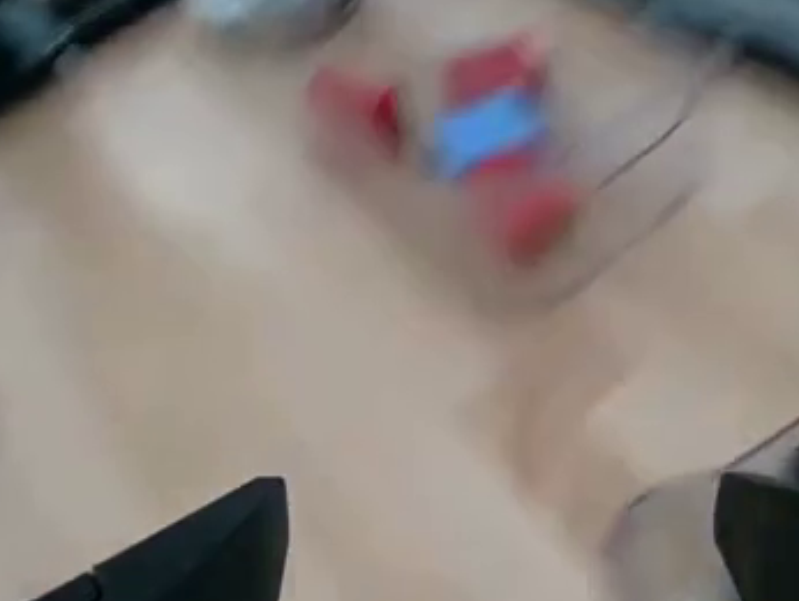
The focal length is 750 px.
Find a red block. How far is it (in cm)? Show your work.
Location: (354, 100)
Opposite edges: (347, 132), (373, 81)
Size in the image = sqrt((373 - 347)^2 + (132 - 81)^2) = 57 px
Actual size: about 3.5 cm
Depth = focal length * actual size / size in the image = 750 * 3.5 / 57 = 46.1 cm
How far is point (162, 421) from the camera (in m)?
0.408
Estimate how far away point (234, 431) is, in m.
0.396
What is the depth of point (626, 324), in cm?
38.9
